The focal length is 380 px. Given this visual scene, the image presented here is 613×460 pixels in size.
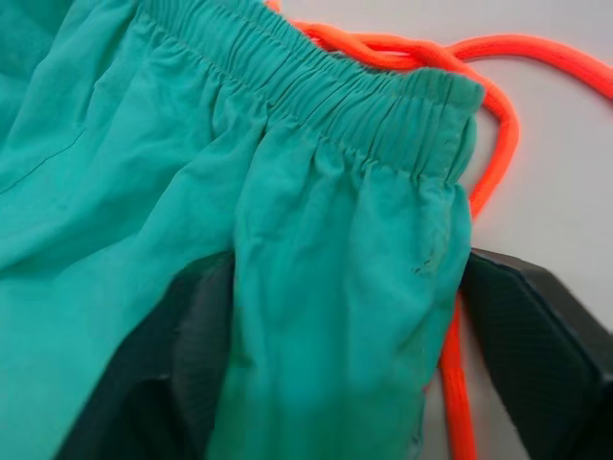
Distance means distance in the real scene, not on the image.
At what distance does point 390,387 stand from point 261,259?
0.133ft

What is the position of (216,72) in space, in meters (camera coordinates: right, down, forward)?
(-0.026, -0.046, 0.110)

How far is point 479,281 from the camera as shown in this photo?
0.08m

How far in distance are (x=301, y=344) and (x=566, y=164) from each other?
3.18 inches

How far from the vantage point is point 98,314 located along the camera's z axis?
0.10 m

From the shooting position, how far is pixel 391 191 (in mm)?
87

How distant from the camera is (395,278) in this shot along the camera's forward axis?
7.9cm

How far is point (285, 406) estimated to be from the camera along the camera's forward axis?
0.271 feet

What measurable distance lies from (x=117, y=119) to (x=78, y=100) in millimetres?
27

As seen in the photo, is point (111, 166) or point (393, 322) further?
point (111, 166)

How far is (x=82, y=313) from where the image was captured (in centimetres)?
10.0

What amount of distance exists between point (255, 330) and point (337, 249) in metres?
0.03

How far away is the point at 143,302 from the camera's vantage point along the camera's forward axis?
9.5cm

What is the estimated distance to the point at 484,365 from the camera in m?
0.09

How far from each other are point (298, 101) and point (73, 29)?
0.299ft

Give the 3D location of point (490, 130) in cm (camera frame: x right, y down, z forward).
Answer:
(5.2, -2.7, 10.3)

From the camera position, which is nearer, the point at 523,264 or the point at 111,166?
the point at 523,264

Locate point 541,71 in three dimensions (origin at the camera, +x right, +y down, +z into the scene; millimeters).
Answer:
(66, -44, 102)

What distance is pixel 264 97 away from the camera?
0.10 meters
